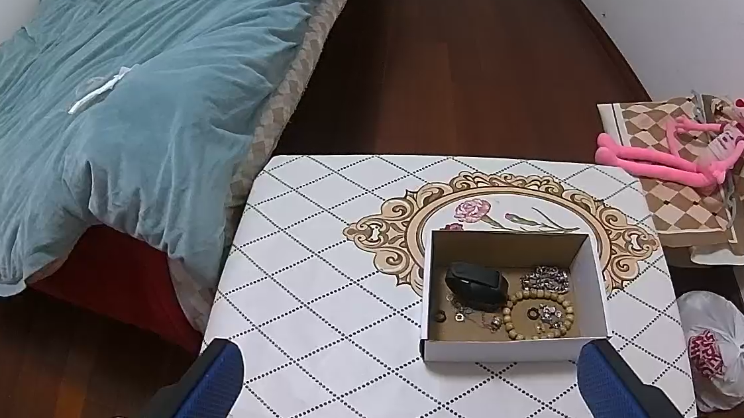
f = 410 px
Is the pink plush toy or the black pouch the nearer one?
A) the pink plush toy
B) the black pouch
B) the black pouch

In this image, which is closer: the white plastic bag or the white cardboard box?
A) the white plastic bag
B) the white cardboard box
B) the white cardboard box

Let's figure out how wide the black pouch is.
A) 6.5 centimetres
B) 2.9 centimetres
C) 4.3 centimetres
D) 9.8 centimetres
A) 6.5 centimetres

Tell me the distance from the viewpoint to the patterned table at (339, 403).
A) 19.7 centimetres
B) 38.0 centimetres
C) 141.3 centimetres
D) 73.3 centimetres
B) 38.0 centimetres

